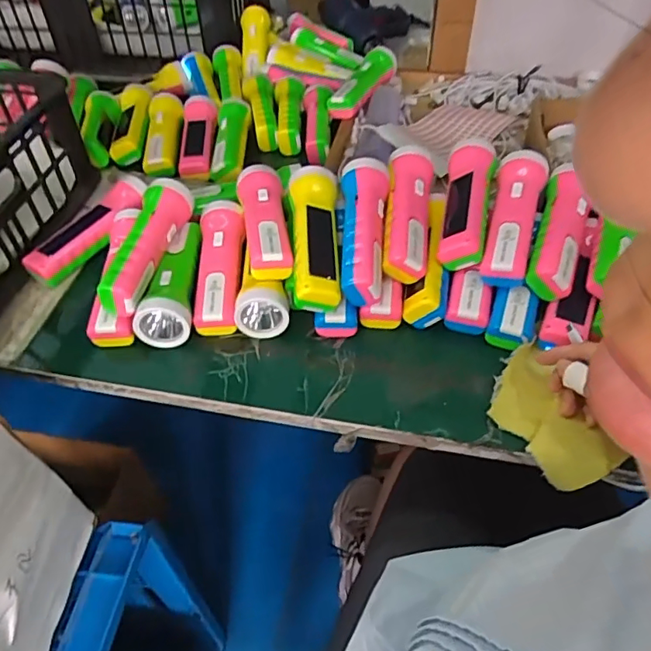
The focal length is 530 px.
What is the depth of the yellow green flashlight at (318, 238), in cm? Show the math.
Edge pixels: (312, 165), (316, 311)
Actual span ≈ 14.8 cm
Apparent span = sqrt((316 - 312)^2 + (311 - 165)^2) = 146 px
Depth = focal length * actual span / apparent span = 530 * 14.8 / 146 = 53.7 cm
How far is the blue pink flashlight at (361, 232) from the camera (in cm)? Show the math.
Edge pixels: (364, 157), (364, 306)
Actual span ≈ 15.4 cm
Apparent span = 306 - 157 = 149 px
Depth = focal length * actual span / apparent span = 530 * 15.4 / 149 = 54.8 cm
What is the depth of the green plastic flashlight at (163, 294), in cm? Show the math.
Edge pixels: (185, 224), (171, 348)
Actual span ≈ 13.4 cm
Apparent span = sqrt((185 - 171)^2 + (348 - 224)^2) = 125 px
Depth = focal length * actual span / apparent span = 530 * 13.4 / 125 = 56.8 cm
